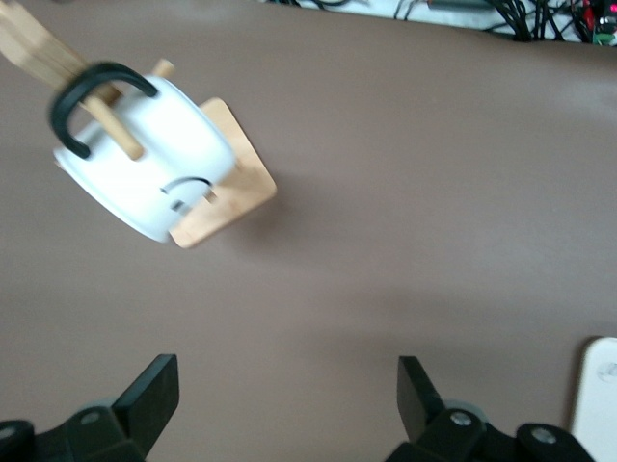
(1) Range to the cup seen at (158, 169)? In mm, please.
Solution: 243 mm
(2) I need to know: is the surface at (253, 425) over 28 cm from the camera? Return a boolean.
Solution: True
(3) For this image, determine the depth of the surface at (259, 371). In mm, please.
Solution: 518 mm
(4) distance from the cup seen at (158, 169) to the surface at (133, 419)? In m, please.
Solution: 0.168 m
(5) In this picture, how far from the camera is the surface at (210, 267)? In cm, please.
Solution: 52.6 cm
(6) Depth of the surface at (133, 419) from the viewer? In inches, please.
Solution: 4.5 in
